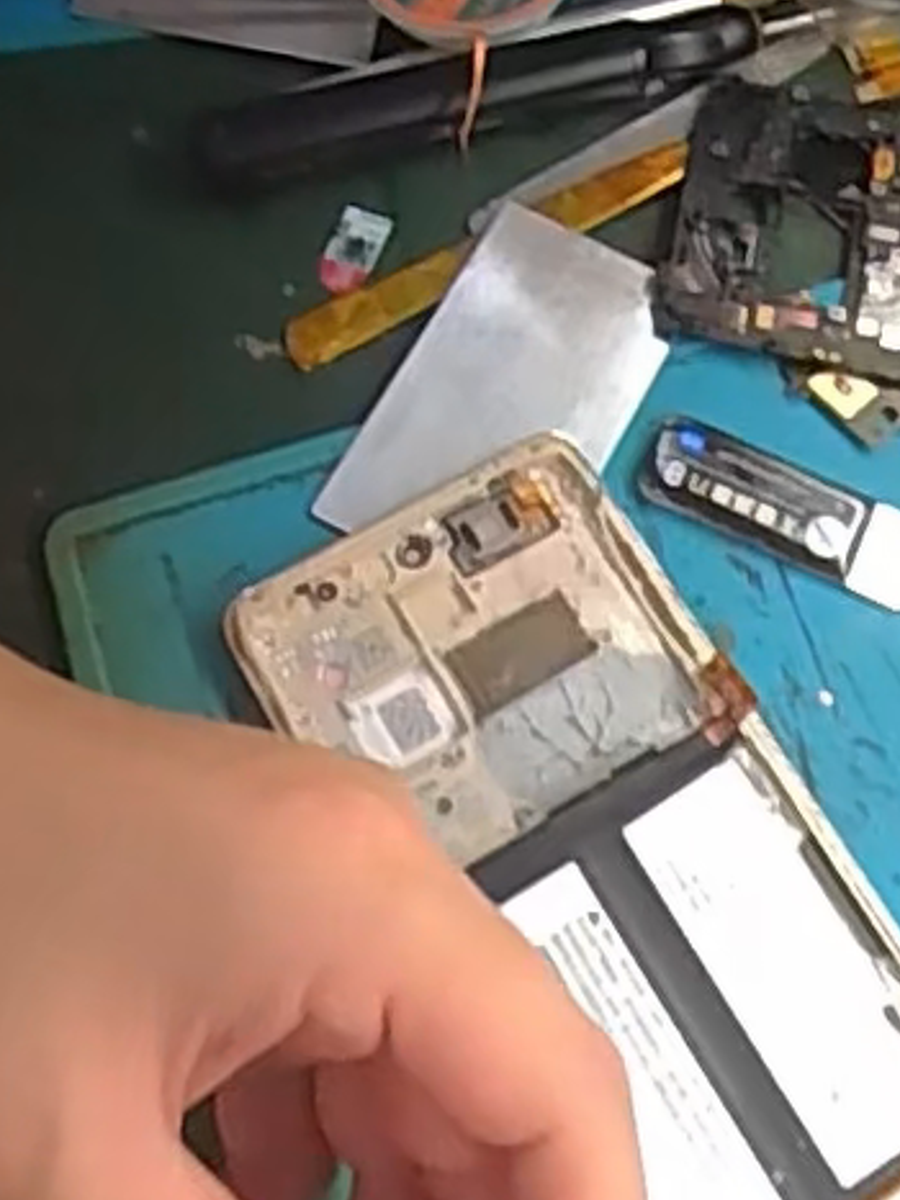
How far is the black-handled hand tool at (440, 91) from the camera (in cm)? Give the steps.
Edges: (193, 162), (804, 13)
Actual size across the line of sight: about 13.5 cm
Size in the image = sqrt((804 - 193)^2 + (162 - 13)^2) = 629 px
Focal length: about 1520 px
Depth = focal length * actual size / size in the image = 1520 * 13.5 / 629 = 32.6 cm
